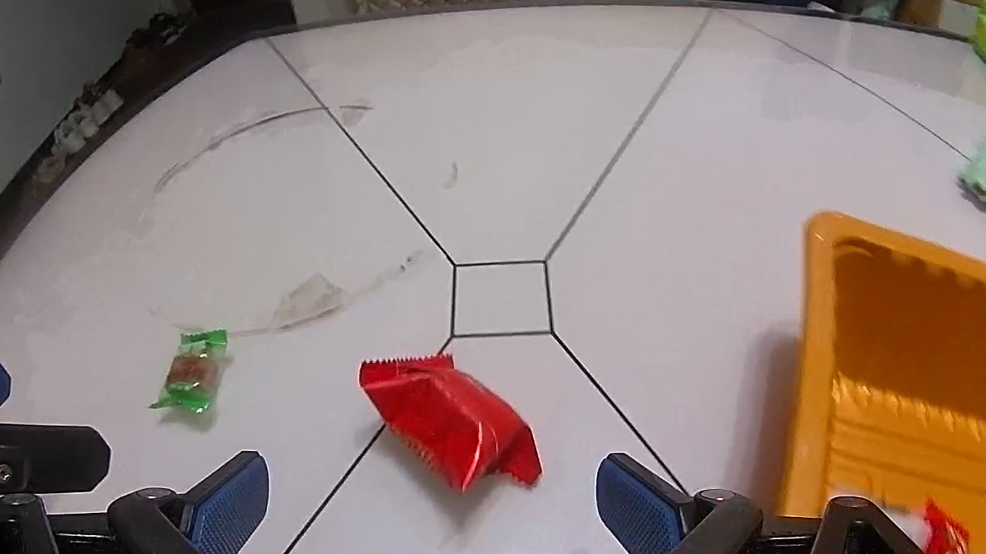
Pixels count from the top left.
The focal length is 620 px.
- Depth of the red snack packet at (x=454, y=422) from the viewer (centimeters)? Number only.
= 21.1
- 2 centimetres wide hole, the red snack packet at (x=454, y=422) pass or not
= Nope
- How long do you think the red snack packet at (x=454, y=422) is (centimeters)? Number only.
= 6.3
